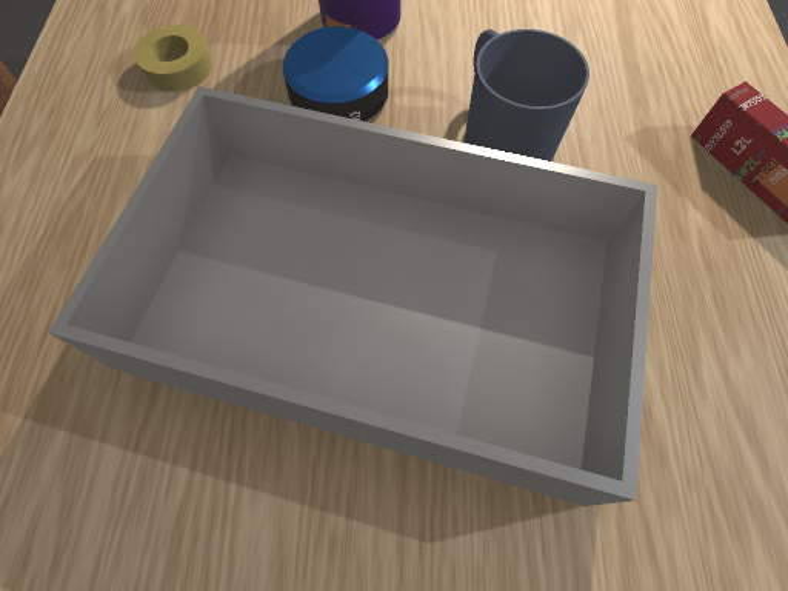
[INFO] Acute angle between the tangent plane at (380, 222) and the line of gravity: 90°
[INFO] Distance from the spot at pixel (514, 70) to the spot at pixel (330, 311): 236 mm
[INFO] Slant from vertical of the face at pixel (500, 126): 1°
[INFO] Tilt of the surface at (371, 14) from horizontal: 90°
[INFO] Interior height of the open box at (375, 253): 60 mm
